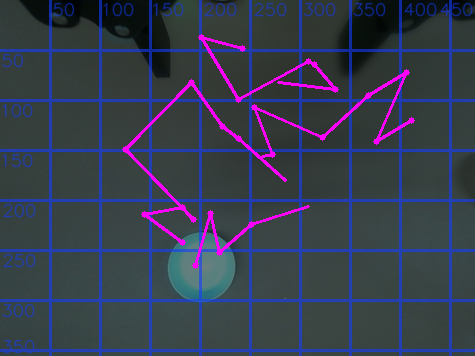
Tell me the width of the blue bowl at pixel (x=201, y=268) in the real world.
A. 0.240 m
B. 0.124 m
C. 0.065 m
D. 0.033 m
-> B. 0.124 m
